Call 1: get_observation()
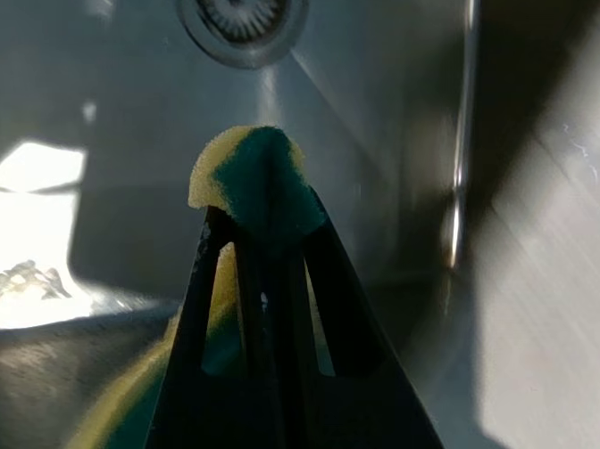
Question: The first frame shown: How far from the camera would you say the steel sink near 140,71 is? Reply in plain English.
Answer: Maybe 45.1 cm.

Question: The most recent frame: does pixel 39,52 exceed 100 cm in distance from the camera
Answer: no

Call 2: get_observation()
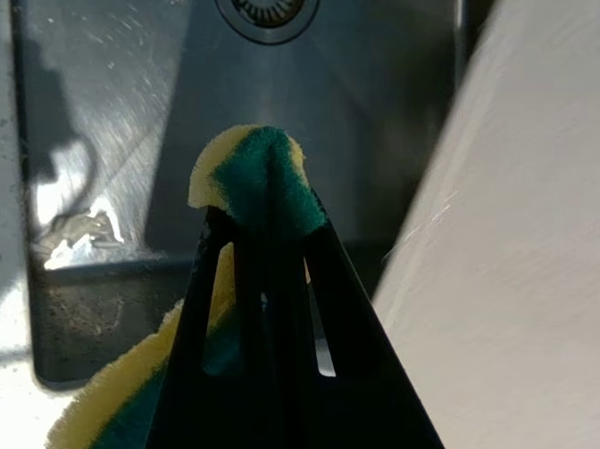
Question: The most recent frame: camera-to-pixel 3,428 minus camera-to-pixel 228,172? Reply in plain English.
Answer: About 16.0 cm.

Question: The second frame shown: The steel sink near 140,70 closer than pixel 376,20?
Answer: yes

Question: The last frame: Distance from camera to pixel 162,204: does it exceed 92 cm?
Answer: no

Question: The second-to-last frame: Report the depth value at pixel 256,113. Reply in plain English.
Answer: Roughly 49.3 cm from the viewpoint.

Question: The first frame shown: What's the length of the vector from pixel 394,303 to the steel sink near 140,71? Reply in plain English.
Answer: Just about 29.3 cm.

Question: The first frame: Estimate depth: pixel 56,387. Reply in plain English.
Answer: It's 36.4 cm away.

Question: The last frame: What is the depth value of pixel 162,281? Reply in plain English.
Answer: I'd estimate 48.7 cm.

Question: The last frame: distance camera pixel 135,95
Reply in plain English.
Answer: Estimated at 51.1 cm.

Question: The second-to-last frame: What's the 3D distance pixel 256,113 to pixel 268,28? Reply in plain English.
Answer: Straight line: 7.4 cm.

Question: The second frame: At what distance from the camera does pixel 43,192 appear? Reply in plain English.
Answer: Roughly 47.1 cm from the viewpoint.

